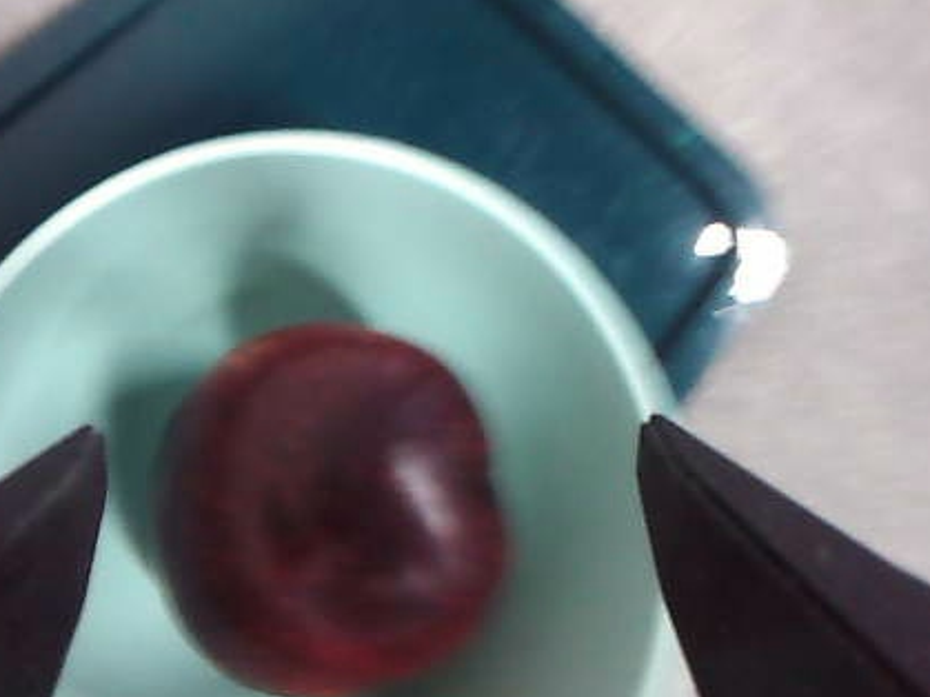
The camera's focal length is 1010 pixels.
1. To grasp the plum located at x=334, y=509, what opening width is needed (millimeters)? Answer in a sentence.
The physical width of the plum located at x=334, y=509 comes out to 56 mm.
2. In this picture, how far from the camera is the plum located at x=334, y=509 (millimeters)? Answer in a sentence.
Looking through the camera, the plum located at x=334, y=509 is about 157 mm away.
